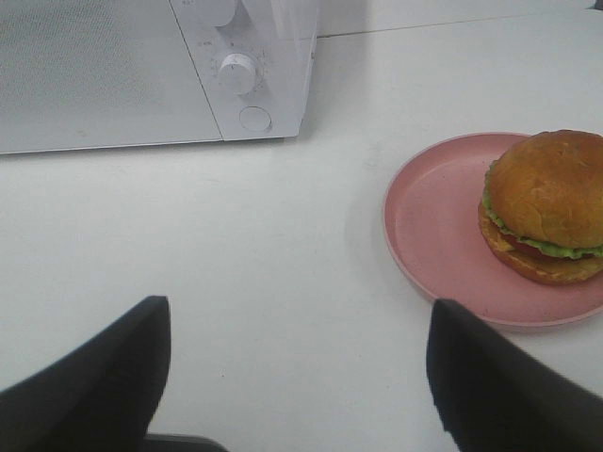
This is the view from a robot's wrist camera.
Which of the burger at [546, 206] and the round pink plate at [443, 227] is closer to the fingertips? burger
